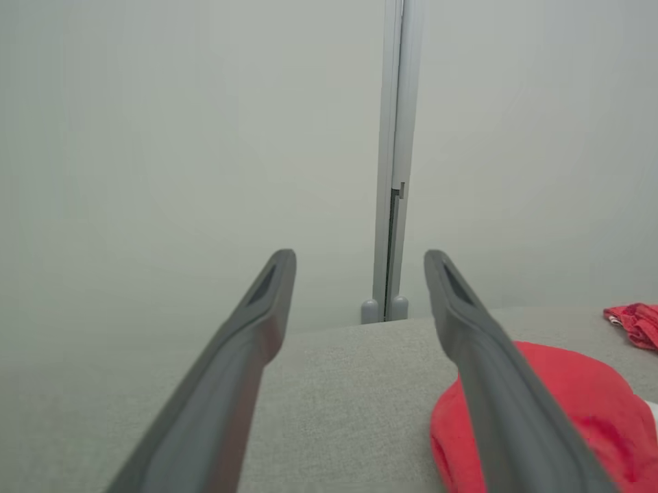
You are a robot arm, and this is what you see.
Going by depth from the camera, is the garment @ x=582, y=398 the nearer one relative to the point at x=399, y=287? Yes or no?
Yes.
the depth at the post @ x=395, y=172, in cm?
~65.7 cm.
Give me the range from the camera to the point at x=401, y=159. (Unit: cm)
~64.7 cm.
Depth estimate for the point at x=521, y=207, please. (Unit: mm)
~712 mm.
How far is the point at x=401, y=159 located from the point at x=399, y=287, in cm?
~28.6 cm.
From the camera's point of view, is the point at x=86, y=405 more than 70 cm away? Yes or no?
No.
